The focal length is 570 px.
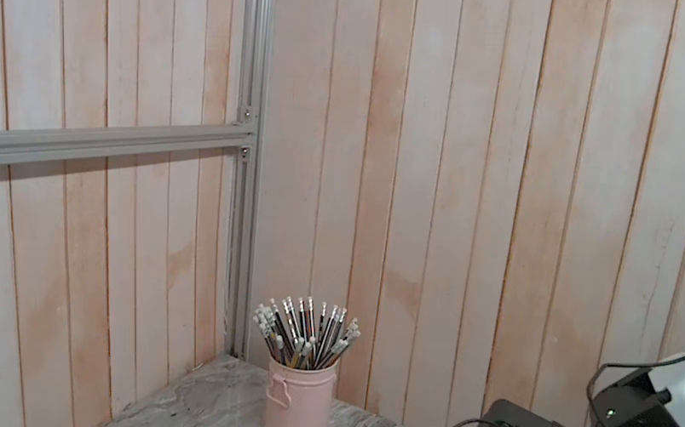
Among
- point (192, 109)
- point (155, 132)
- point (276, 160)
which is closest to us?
point (155, 132)

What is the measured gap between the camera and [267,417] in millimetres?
762

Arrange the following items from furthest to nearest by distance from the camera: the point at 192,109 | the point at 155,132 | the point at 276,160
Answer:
the point at 276,160
the point at 192,109
the point at 155,132

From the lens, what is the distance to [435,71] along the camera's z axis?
0.826 m

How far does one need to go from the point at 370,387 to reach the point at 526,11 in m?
0.570

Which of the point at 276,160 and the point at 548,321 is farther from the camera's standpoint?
the point at 276,160

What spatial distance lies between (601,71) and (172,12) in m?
0.565

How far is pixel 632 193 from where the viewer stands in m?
0.742

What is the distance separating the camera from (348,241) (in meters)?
0.917

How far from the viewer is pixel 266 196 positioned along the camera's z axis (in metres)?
0.973

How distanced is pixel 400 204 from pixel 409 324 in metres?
0.174

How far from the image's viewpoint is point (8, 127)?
60.2cm

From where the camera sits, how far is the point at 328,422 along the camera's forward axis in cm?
77.2

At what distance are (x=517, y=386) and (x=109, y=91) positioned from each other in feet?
2.212

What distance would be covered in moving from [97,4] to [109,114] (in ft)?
0.410

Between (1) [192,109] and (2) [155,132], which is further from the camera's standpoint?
(1) [192,109]

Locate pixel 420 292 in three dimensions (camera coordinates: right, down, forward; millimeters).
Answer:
(113, 113, 876)

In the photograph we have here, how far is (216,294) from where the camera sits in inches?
37.67

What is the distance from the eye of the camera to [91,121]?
691 mm

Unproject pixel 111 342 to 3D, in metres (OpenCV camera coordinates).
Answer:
(-0.321, 0.167, 0.763)

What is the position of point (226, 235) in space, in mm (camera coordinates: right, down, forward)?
(-202, 36, 960)

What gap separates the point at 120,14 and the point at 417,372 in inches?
25.18

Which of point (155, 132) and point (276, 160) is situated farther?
point (276, 160)
